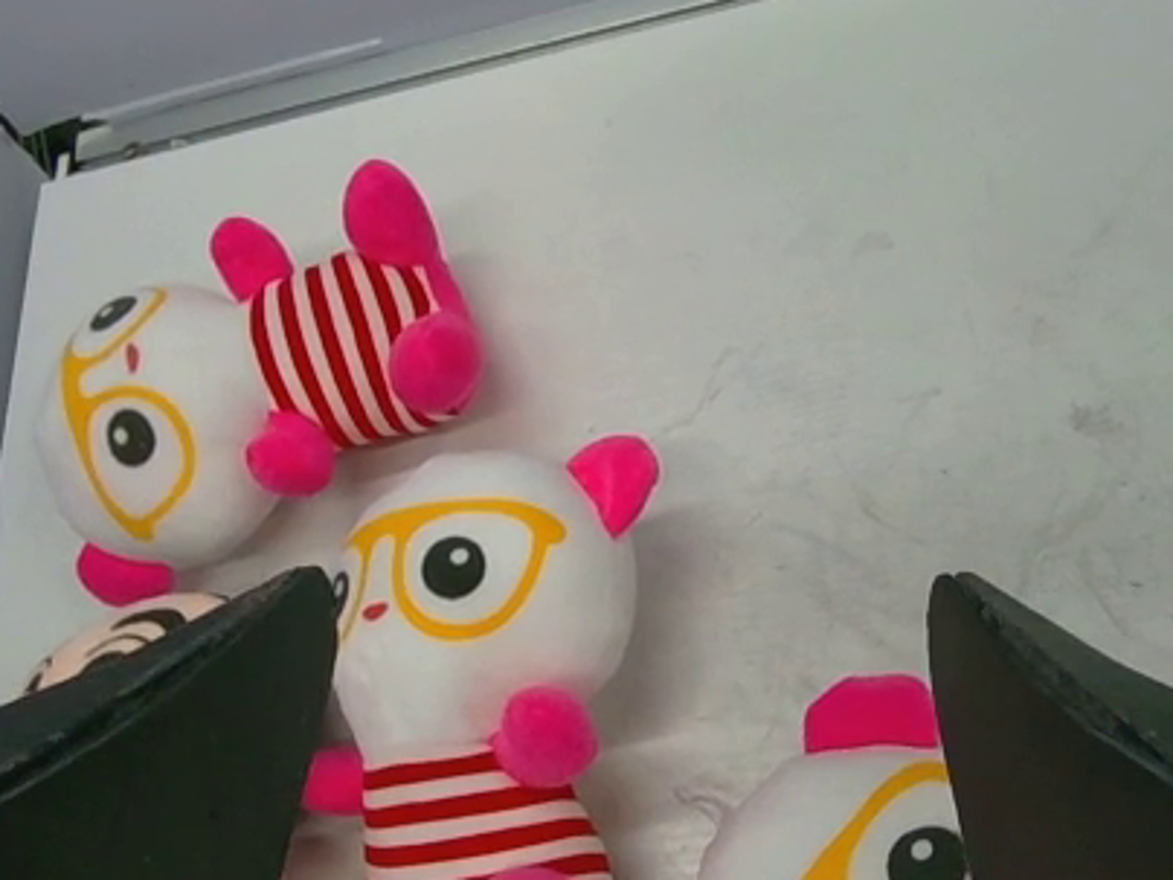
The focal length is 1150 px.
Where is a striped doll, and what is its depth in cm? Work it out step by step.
Pixel: (198, 408)
Endpoints: (55, 493), (439, 258)
Span in the image = √((439 - 55)² + (493 - 258)²) = 450 px
Physical span ≈ 17.7 cm
Depth = focal length × physical span / span in the image = 1150 × 17.7 / 450 = 45.2 cm
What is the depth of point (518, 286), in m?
0.515
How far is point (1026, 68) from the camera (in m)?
0.511
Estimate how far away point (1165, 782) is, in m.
0.080
